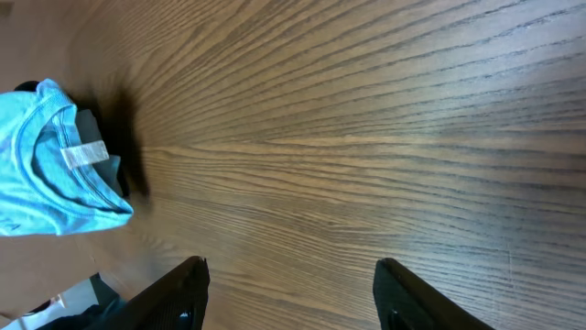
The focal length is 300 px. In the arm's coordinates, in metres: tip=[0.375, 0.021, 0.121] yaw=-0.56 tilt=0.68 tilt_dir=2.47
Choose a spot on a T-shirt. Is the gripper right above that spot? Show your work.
T-shirt: pixel (59, 201)
Going straight down, the gripper lands at: (418, 163)
Gap right in the picture ~ -0.396 m
Gap up in the picture ~ -0.115 m
Picture right, in the arm's axes = (cos(yaw), sin(yaw)) = (cos(-0.56), sin(-0.56)) = (0.847, -0.531)
Picture up, in the arm's axes = (-sin(yaw), cos(yaw)) = (0.531, 0.847)
Move = gap right * picture right + gap up * picture up = -0.396 * (0.847, -0.531) + (-0.115) * (0.531, 0.847) = (-0.396, 0.113) m
Goal = tip + move = (0.375, 0.021) + (-0.396, 0.113) = (-0.021, 0.134) m
Distance to move = sqrt((-0.396)**2 + 0.113**2) = 0.412 m
Lined up (within 0.02 m)? 0.412 >= 0.02, so no
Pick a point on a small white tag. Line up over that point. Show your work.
Small white tag: pixel (88, 154)
Going straight down, the gripper lands at: (418, 163)
Gap right in the picture ~ -0.400 m
Gap up in the picture ~ -0.063 m (measured in the arm's xy plane; from this camera angle, the point appears above the landing spot)
Picture right, in the arm's axes = (cos(yaw), sin(yaw)) = (cos(-0.56), sin(-0.56)) = (0.847, -0.531)
Picture up, in the arm's axes = (-sin(yaw), cos(yaw)) = (0.531, 0.847)
Move = gap right * picture right + gap up * picture up = -0.400 * (0.847, -0.531) + (-0.063) * (0.531, 0.847) = (-0.372, 0.159) m
Goal = tip + move = (0.375, 0.021) + (-0.372, 0.159) = (0.003, 0.180) m
Distance to move = sqrt((-0.372)**2 + 0.159**2) = 0.405 m
Lined up before the move (within 0.02 m)? 0.405 >= 0.02, so no
